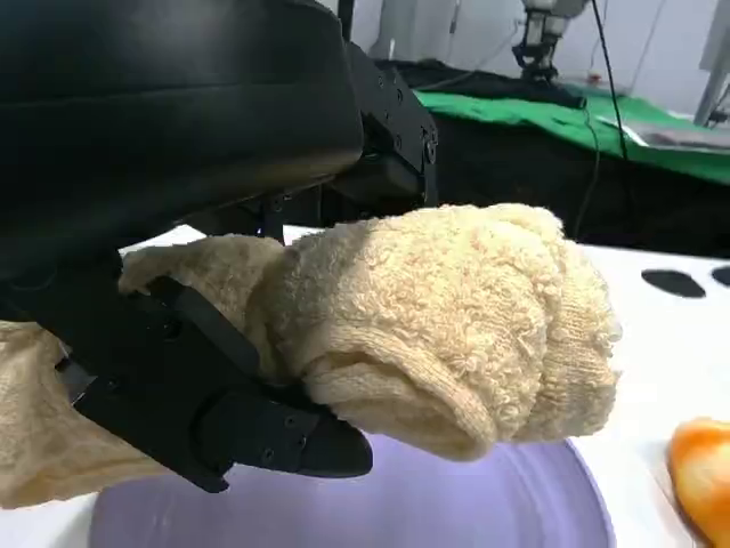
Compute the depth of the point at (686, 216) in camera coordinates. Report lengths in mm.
693
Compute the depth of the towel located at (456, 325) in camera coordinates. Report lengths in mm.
89
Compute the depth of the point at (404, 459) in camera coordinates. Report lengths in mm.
218
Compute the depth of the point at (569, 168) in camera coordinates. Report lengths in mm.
700
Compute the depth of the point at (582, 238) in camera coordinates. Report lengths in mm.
739
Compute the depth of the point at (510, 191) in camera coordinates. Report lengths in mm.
733
